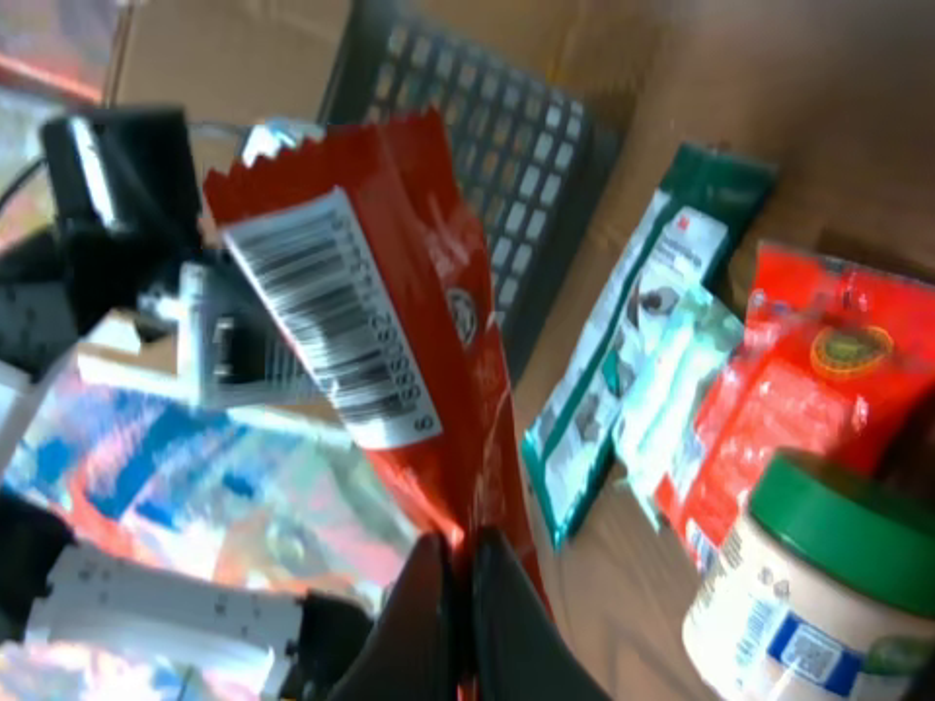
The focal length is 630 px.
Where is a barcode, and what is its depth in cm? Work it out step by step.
Pixel: (299, 246)
Edges: (284, 213), (382, 446)
Size in the image = sqrt((382 - 284)^2 + (446 - 213)^2) = 253 px
True size: about 3.3 cm
Depth = focal length * true size / size in the image = 630 * 3.3 / 253 = 8.2 cm
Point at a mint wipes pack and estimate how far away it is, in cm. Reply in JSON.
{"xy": [710, 195], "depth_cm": 41.6}
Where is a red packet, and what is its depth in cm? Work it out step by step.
Pixel: (349, 226)
Edges: (317, 142), (467, 541)
Size in the image = sqrt((467 - 317)^2 + (541 - 142)^2) = 426 px
True size: about 5.6 cm
Depth = focal length * true size / size in the image = 630 * 5.6 / 426 = 8.3 cm
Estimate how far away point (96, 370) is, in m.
1.007
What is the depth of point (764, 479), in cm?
22.6
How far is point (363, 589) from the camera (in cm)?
118.7
